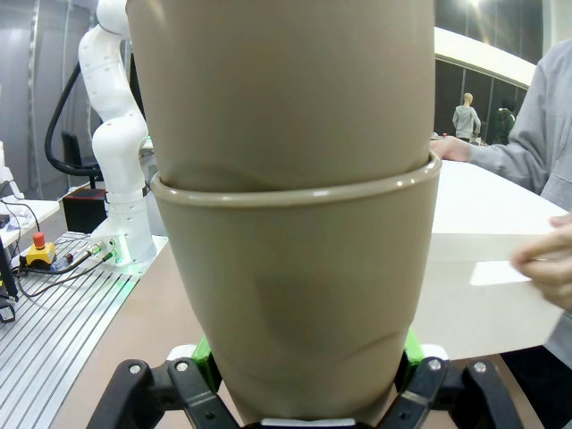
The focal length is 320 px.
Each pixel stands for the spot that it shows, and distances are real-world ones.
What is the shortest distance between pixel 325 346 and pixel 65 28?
5.03m

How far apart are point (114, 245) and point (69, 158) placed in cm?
299.7

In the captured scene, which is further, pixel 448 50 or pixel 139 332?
pixel 448 50

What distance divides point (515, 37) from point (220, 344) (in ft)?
23.89

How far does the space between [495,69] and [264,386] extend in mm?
7185

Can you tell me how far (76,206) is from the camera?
6.716ft

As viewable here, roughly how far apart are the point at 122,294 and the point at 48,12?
4325 millimetres

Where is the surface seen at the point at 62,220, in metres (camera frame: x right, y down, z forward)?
(-2.439, -0.059, 2.920)

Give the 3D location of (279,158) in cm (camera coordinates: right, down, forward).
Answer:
(-0.1, -1.2, 5.6)

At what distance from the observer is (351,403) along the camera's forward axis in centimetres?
8.6

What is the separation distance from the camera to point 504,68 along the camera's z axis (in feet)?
16.00

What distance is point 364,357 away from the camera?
0.257 ft

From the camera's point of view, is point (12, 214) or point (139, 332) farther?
point (12, 214)

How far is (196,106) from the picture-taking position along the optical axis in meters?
0.05

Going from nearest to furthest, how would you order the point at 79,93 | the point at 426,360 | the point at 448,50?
the point at 426,360 < the point at 79,93 < the point at 448,50

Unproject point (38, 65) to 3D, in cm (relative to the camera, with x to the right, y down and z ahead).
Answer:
(-304.5, -197.1, 275.7)

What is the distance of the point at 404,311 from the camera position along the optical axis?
0.08 m

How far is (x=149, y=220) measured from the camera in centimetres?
253.0

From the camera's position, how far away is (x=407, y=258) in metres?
0.07

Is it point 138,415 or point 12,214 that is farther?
point 12,214

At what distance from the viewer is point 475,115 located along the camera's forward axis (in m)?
4.58

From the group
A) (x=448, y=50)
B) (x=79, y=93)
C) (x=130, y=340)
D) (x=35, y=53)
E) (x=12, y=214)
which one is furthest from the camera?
(x=448, y=50)

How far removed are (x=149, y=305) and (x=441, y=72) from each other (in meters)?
6.90
